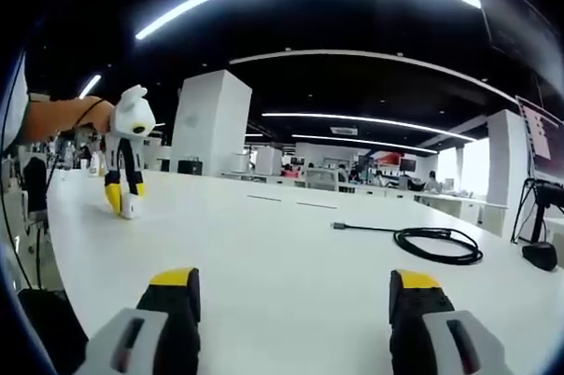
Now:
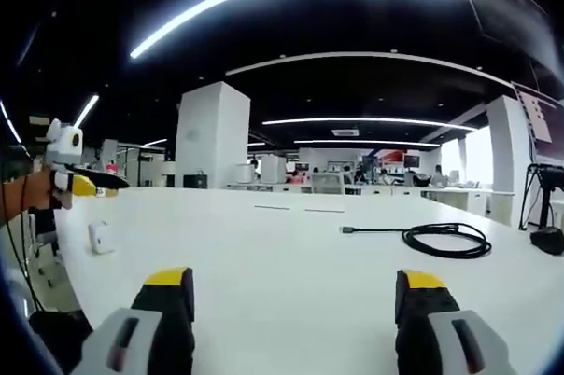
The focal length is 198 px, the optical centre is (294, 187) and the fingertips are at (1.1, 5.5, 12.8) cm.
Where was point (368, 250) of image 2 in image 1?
[358, 248]
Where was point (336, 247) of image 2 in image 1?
[330, 244]
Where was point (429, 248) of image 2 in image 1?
[421, 251]
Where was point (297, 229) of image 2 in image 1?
[288, 222]
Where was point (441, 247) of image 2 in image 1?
[432, 251]
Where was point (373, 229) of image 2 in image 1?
[365, 228]
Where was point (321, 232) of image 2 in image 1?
[314, 227]
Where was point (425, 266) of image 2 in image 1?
[416, 268]
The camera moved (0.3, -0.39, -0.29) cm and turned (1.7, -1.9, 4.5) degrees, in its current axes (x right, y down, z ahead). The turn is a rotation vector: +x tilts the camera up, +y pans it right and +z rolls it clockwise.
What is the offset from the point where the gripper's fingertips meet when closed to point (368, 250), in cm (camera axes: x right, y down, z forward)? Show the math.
In image 1: (358, 248)
Lens distortion: small
With the camera's turn undone = (358, 248) rotated by (-1.7, 1.9, -4.5) degrees = (371, 250)
Disparity in x = 371 − 368 = 3 px, too small to triangulate
Estimated depth ≈ 25.5 cm
Right of the camera ≈ 10.5 cm
Down from the camera ≈ 8.9 cm
Offset = (right, down, depth) − fingertips = (10.5, 8.9, 25.5) − (1.1, 5.5, 12.8) = (9.4, 3.4, 12.7) cm
Would closing now pinch that exact spot? no
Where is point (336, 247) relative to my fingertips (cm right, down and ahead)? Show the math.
In image 1: (330, 244)
Lens distortion: small
With the camera's turn undone = (330, 244) rotated by (-1.7, 1.9, -4.5) degrees = (342, 248)
Disparity in x = 342 − 336 = 6 px, too small to triangulate
Estimated depth ≈ 27.4 cm
Right of the camera ≈ 6.2 cm
Down from the camera ≈ 8.7 cm
Offset = (right, down, depth) − fingertips = (6.2, 8.7, 27.4) − (1.1, 5.5, 12.8) = (5.1, 3.2, 14.6) cm
Would closing now pinch that exact spot? no
